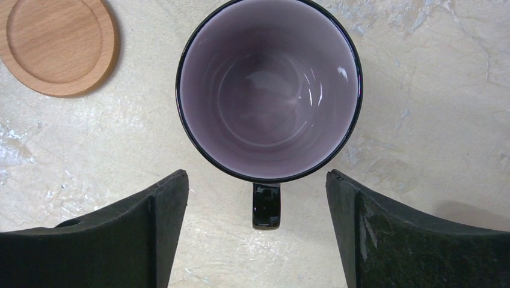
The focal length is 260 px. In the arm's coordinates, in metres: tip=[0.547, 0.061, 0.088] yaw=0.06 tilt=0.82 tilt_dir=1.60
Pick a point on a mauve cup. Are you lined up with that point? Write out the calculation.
Mauve cup: at (270, 91)
Going straight down, the gripper lands at: (257, 174)
Offset right in the image ≈ 0.011 m
Offset up in the image ≈ 0.056 m
Image right, in the arm's axes = (cos(yaw), sin(yaw)) = (cos(0.06), sin(0.06)) = (0.998, 0.060)
Image up, in the arm's axes = (-sin(yaw), cos(yaw)) = (-0.060, 0.998)
Move = offset right · image right + offset up · image up = 0.011 · (0.998, 0.060) + 0.056 · (-0.060, 0.998) = (0.008, 0.057) m
Target = tip + move = (0.547, 0.061) + (0.008, 0.057) = (0.555, 0.118) m
Distance to move = √(0.008² + 0.057²) = 0.058 m
Lined up (within 0.02 m)? 0.058 ≥ 0.02, so no
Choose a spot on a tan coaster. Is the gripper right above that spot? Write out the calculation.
Tan coaster: at (59, 35)
Going straight down, the gripper lands at: (257, 174)
Offset right in the image ≈ -0.150 m
Offset up in the image ≈ 0.098 m
Image right, in the arm's axes = (cos(yaw), sin(yaw)) = (cos(0.06), sin(0.06)) = (0.998, 0.060)
Image up, in the arm's axes = (-sin(yaw), cos(yaw)) = (-0.060, 0.998)
Move = offset right · image right + offset up · image up = -0.150 · (0.998, 0.060) + 0.098 · (-0.060, 0.998) = (-0.156, 0.089) m
Target = tip + move = (0.547, 0.061) + (-0.156, 0.089) = (0.391, 0.150) m
Distance to move = √((-0.156)² + 0.089²) = 0.180 m
Lined up (within 0.02 m)? 0.180 ≥ 0.02, so no
